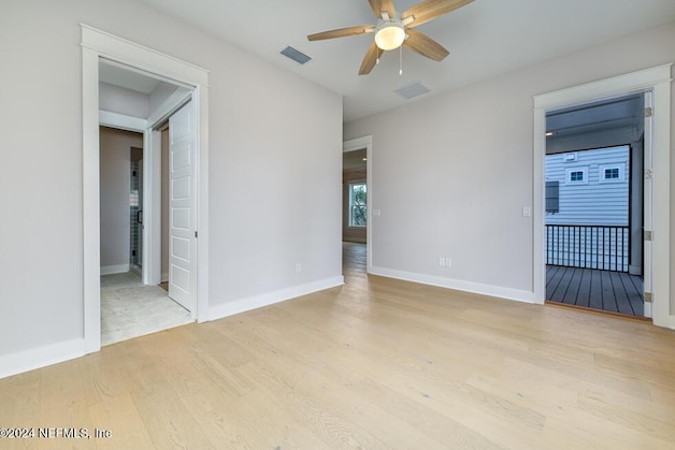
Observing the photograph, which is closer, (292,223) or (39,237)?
(39,237)

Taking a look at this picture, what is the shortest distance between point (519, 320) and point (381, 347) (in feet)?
5.50

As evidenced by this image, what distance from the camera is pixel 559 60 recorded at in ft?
11.0

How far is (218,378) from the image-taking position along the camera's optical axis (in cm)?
193

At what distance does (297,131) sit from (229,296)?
7.44ft

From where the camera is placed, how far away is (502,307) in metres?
3.40

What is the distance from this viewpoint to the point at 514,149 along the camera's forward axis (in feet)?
12.1

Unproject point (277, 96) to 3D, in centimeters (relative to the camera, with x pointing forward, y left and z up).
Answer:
(356, 75, 163)

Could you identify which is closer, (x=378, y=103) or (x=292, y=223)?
(x=292, y=223)

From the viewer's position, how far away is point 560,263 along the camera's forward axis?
21.7 ft

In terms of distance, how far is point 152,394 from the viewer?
1.75 metres

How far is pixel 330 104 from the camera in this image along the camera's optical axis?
14.0 ft

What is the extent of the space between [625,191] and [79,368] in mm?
9628

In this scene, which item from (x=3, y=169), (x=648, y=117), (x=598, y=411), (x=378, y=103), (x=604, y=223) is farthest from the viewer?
(x=604, y=223)

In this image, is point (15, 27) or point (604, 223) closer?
point (15, 27)

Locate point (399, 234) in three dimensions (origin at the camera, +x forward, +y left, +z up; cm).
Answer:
(491, -107, -17)

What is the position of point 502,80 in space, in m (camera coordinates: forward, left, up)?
(3.77, -2.21, 1.94)

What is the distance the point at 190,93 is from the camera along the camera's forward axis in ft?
9.64

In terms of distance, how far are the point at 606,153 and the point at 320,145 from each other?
708cm

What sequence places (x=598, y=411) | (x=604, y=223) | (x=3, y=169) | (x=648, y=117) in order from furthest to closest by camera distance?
(x=604, y=223)
(x=648, y=117)
(x=3, y=169)
(x=598, y=411)

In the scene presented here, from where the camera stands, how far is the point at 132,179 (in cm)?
530

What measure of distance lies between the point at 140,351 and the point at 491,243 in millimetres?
4139

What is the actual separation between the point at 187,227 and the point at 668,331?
4926mm
